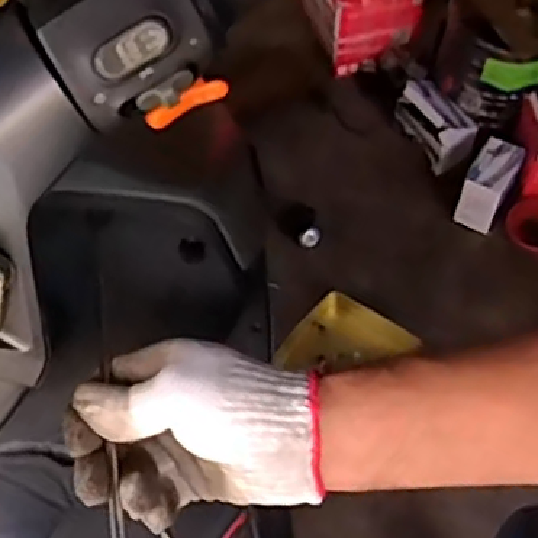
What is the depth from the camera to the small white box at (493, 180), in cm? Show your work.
Edges: (509, 142), (466, 228)
Actual size parallel to the image plane ≈ 19.6 cm
Size in the image = √((509 − 466)² + (228 − 142)²) = 96 px
Focal length ≈ 810 px
Depth = focal length × actual size ÷ size in the image = 810 × 19.6 ÷ 96 = 165.4 cm
